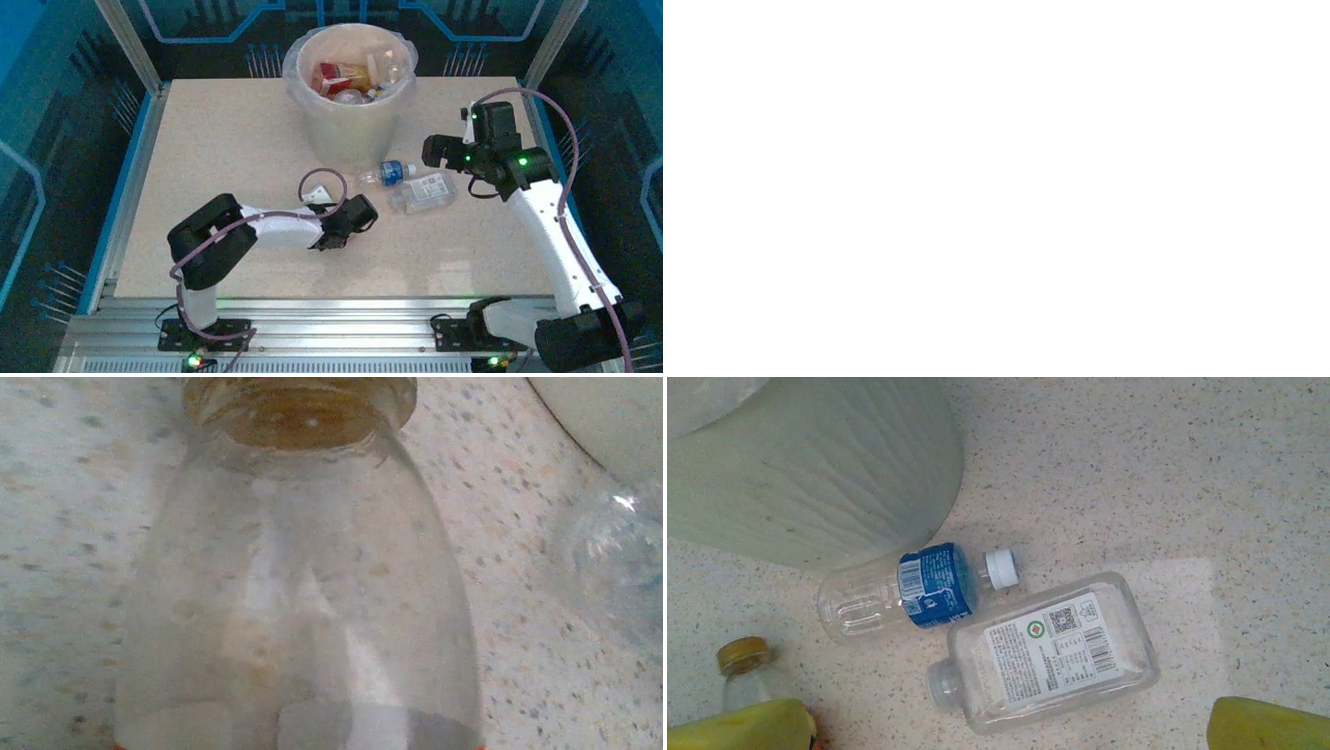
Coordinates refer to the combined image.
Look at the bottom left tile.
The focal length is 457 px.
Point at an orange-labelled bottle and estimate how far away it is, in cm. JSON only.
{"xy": [294, 672], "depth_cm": 5.9}
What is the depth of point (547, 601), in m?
0.14
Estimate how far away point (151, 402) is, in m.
0.10
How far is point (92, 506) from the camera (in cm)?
9.2
